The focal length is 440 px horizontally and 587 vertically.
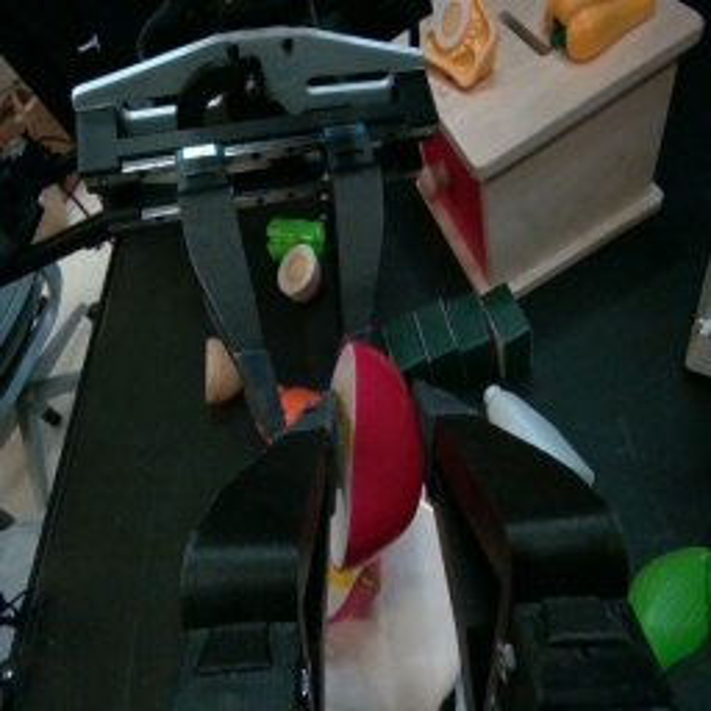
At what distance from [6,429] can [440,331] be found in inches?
55.84

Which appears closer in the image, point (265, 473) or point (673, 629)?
point (265, 473)

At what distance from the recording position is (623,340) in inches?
11.06

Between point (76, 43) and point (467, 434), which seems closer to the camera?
point (467, 434)

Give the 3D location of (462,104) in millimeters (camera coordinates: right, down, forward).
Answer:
(63, -113, 262)

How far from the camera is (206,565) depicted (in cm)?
7.1

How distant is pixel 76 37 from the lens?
1.801ft

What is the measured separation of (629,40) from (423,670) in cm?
27.1

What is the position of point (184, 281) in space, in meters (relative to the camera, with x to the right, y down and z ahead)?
(-0.183, -0.057, 0.458)

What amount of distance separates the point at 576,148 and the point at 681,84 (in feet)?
0.640

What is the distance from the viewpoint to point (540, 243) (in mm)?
298

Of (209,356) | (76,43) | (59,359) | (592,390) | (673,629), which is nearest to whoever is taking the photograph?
(673,629)

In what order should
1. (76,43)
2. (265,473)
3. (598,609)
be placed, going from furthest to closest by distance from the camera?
(76,43) → (265,473) → (598,609)

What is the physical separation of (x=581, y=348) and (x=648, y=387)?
42 millimetres

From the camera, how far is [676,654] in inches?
8.10

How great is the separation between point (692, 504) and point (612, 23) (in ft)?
0.653

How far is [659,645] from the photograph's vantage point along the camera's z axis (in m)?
0.207

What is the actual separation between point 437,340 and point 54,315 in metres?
1.232

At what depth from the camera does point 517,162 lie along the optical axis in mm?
250

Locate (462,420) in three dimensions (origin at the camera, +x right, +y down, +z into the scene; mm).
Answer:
(26, 13, 110)

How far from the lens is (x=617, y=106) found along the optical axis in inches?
9.74

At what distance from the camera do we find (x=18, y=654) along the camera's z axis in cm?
31.9

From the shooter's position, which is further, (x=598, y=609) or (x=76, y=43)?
(x=76, y=43)
